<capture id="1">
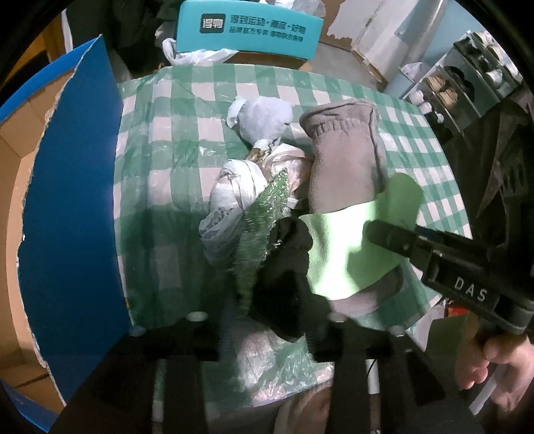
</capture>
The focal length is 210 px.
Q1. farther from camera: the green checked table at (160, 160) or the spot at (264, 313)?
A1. the green checked table at (160, 160)

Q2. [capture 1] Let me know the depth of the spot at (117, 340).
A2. 0.097 metres

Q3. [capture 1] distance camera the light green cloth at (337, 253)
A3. 0.146 metres

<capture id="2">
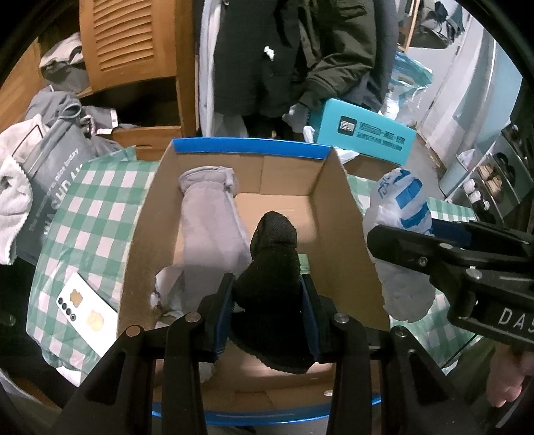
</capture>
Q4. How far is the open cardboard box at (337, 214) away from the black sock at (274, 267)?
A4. 0.172 metres

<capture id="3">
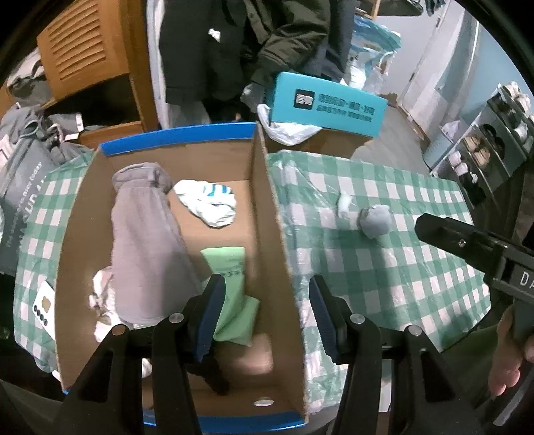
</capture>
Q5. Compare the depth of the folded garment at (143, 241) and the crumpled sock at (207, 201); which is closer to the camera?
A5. the folded garment

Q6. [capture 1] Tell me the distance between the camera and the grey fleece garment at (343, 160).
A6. 0.153 metres

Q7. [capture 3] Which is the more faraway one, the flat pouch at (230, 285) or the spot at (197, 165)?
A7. the spot at (197, 165)

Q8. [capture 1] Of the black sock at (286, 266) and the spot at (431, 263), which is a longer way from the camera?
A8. the black sock at (286, 266)

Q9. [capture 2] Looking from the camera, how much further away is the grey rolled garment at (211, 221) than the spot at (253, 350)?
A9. 0.160 metres

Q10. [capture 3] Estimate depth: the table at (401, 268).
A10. 0.303 metres

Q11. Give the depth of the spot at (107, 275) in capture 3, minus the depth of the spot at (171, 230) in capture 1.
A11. 0.029 metres

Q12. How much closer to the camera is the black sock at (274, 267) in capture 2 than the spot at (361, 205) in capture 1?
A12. 0.041 metres

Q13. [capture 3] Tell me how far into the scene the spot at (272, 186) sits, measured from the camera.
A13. 0.180 metres

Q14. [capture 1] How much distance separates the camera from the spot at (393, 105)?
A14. 0.318 metres

